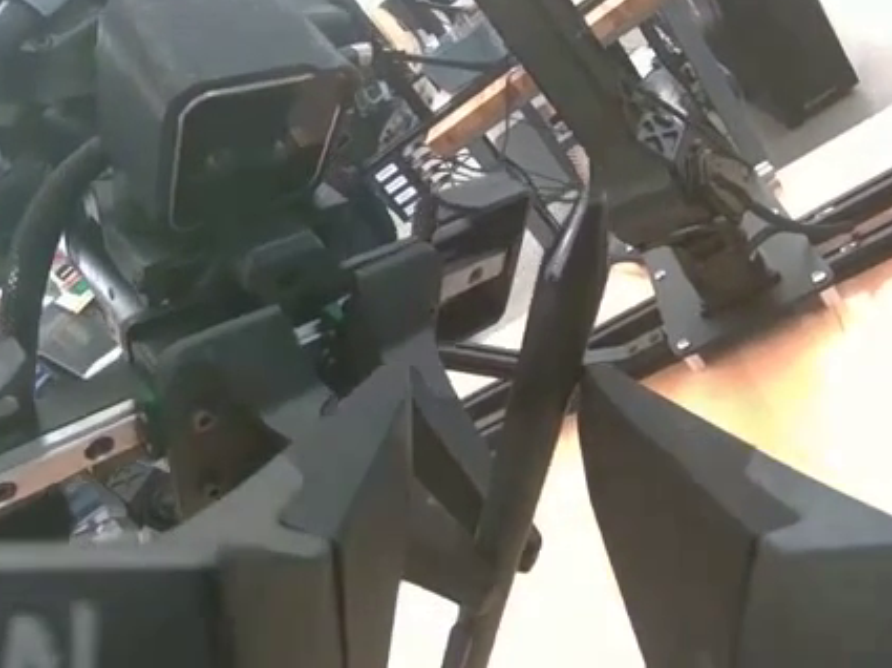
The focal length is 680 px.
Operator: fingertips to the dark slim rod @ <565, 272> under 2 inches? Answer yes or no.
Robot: yes
